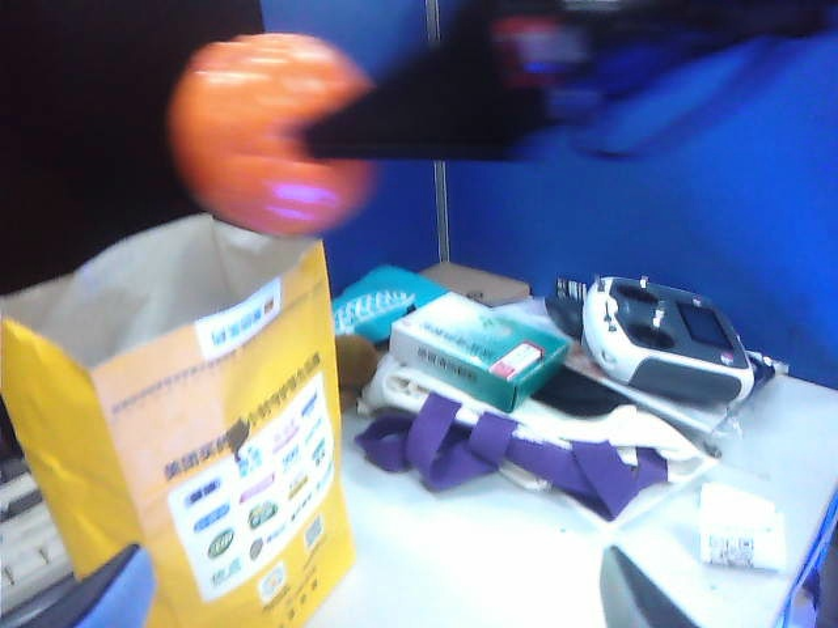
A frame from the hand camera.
Tell me the gap between the fingertips and the yellow paper bag at (170, 378).
A: 12.6 centimetres B: 8.2 centimetres C: 19.2 centimetres
=> C
